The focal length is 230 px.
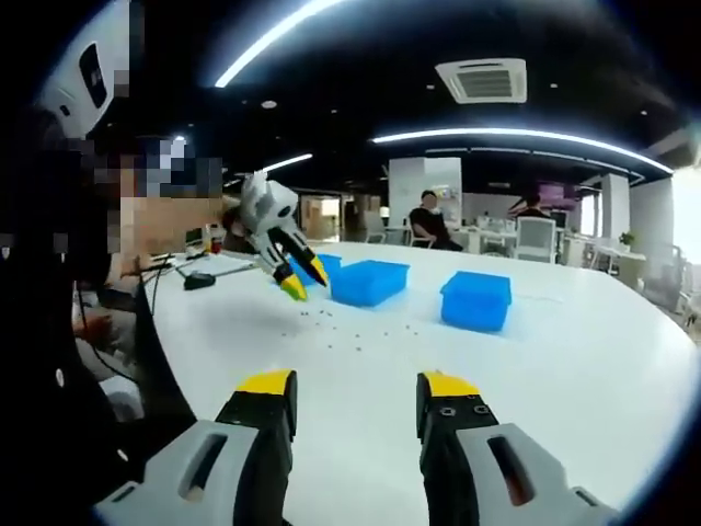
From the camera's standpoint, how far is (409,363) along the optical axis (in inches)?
10.12

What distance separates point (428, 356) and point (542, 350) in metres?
0.182

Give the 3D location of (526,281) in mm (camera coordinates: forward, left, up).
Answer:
(567, -522, -46)

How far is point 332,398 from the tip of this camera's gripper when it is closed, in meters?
0.110

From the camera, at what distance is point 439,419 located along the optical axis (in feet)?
0.210

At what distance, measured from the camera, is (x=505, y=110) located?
2.032 metres

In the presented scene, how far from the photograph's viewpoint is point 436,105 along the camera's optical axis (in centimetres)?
240.5

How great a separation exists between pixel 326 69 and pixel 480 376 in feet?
9.139

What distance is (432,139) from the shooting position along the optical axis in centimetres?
388.2

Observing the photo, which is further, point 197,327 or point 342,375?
point 197,327

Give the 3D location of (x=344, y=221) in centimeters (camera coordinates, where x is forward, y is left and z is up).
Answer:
(464.7, 22.5, 89.6)

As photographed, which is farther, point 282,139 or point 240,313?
point 282,139

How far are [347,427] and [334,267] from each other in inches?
19.23

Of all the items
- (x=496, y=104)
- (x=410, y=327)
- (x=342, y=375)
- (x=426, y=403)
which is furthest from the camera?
(x=496, y=104)

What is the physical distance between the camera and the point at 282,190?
0.308 metres

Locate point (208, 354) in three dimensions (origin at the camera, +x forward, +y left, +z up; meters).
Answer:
(0.250, 0.199, -0.120)

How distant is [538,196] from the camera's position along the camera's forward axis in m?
2.045

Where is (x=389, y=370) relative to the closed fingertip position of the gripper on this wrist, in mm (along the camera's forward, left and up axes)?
(117, -28, -65)

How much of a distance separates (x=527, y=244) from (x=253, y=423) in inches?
102.03

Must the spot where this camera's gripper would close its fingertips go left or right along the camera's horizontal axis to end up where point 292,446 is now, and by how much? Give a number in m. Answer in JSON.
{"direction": "left", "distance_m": 0.061}

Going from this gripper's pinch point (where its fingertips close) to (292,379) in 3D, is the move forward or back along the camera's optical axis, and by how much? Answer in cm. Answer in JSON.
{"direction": "back", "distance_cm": 3.1}

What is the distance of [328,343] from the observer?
30.5 cm

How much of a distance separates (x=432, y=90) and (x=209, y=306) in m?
2.976

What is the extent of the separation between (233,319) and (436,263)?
27.35 inches

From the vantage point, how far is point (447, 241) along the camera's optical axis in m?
2.679

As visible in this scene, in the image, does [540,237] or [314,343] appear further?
[540,237]

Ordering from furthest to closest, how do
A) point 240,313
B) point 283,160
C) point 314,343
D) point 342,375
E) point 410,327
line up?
point 283,160
point 240,313
point 410,327
point 314,343
point 342,375
